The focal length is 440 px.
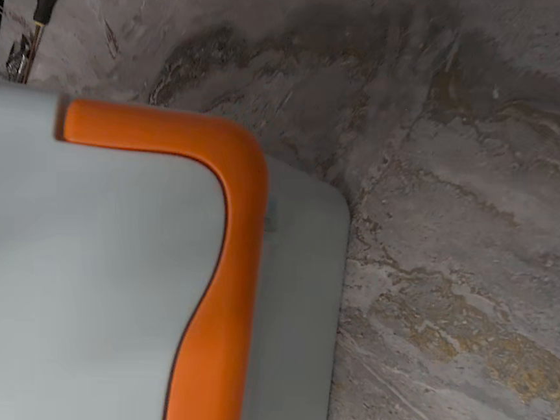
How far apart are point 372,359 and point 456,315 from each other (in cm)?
5.5

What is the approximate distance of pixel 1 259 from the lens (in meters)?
0.134

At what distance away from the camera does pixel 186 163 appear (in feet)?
0.467

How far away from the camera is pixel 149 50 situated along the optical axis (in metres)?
0.426

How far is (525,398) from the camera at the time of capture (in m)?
0.257

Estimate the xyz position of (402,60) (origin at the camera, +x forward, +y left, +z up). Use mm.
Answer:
(307, -73, 89)

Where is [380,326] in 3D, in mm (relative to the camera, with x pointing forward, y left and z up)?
(292, -58, -68)

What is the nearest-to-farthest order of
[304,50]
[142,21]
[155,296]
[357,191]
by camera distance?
[155,296]
[357,191]
[304,50]
[142,21]

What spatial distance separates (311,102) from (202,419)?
0.791ft

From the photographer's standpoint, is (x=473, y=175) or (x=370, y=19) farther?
(x=370, y=19)

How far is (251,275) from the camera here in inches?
5.91

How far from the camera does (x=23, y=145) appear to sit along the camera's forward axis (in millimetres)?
135

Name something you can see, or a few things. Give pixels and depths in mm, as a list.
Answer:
- lid [16, 311]: 135 mm

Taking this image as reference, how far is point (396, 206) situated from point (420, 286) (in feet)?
0.156

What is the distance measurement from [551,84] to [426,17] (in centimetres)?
8.0

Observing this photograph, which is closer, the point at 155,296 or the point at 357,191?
the point at 155,296

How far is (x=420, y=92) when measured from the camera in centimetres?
29.9

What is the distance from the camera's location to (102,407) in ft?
0.454
